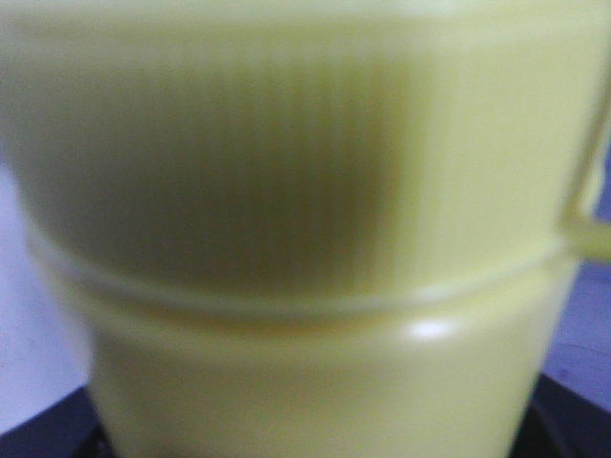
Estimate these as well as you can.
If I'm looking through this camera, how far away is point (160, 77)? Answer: About 9.8 centimeters from the camera.
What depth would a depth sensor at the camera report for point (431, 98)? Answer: The camera is 13.5 centimeters from point (431, 98).
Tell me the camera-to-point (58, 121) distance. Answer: It's roughly 10.4 centimeters from the lens.
